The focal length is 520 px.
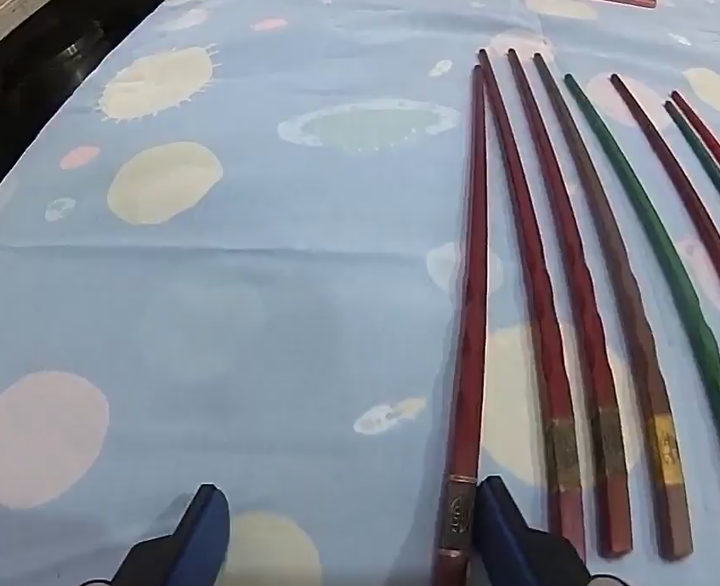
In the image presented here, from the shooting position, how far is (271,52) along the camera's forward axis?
0.256m

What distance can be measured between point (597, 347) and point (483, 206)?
0.210 ft

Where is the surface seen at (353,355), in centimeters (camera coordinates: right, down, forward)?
(-0.2, 1.7, 14.6)

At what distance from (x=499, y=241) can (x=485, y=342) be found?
41 millimetres

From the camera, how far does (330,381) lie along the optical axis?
141 millimetres

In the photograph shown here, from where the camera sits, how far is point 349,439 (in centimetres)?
13.1

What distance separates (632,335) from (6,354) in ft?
0.677

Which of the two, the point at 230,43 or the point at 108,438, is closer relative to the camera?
the point at 108,438

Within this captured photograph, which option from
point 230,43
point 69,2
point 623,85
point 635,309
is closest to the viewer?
point 635,309

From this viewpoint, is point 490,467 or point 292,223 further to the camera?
point 292,223

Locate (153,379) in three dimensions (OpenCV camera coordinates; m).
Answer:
(-0.060, 0.024, 0.143)

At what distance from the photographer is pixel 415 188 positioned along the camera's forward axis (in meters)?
0.186

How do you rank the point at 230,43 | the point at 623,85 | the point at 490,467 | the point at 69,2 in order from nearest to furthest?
the point at 490,467 → the point at 623,85 → the point at 230,43 → the point at 69,2

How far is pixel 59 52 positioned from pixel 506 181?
48.8 cm

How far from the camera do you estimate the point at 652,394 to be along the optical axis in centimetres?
13.2

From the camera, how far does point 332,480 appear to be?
124mm

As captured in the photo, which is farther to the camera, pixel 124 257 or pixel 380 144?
pixel 380 144

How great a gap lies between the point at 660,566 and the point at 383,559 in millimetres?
73

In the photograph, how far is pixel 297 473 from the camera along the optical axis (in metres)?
0.126

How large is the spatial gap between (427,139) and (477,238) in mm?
56

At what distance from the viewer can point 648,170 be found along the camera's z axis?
7.65 inches

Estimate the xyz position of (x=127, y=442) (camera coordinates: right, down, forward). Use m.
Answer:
(-0.065, 0.040, 0.131)

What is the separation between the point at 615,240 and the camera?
167mm
